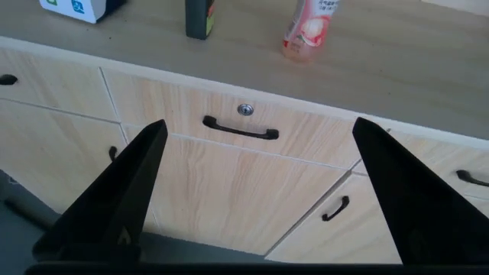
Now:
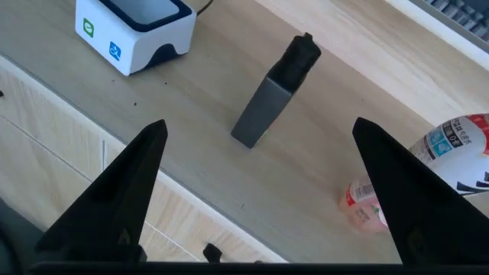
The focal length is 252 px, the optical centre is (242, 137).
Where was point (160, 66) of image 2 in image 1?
[115, 12]
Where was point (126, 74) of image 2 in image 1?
[94, 22]
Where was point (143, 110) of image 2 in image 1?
[117, 40]
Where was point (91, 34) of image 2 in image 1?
[54, 3]
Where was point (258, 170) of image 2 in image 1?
[215, 51]
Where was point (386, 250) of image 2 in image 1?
[327, 71]
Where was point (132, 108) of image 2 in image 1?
[109, 41]
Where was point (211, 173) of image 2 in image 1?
[181, 61]
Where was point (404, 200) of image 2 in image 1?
on the gripper
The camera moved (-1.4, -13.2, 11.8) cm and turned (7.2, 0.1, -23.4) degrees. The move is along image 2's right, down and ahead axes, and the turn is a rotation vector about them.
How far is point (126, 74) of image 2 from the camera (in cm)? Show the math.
Same point in image 1: (94, 22)
Lens distortion: small
Without the rotation = (94, 22) rotated by (-7.2, -0.1, 23.4) degrees = (151, 12)
Parallax in y = 12 - 74 = -62 px
Pixels from centre = 12 - 137 = -125 px
Depth = (focal length × move down - pixels from centre × move ahead) / parallax = (252 × (-13.2) - (-125) × 11.8) / (-62) = (-3326.4 - (-1475)) / (-62) = -1851.4 / (-62) = 29.9 cm
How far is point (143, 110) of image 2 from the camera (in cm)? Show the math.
Same point in image 1: (117, 40)
Lens distortion: small
Without the rotation = (117, 40) rotated by (-7.2, -0.1, 23.4) degrees = (163, 35)
Parallax in y = 35 - 110 = -75 px
Pixels from centre = 35 - 137 = -102 px
Depth = (focal length × move down - pixels from centre × move ahead) / parallax = (252 × (-13.2) - (-102) × 11.8) / (-75) = (-3326.4 - (-1203.6)) / (-75) = -2122.8 / (-75) = 28.3 cm
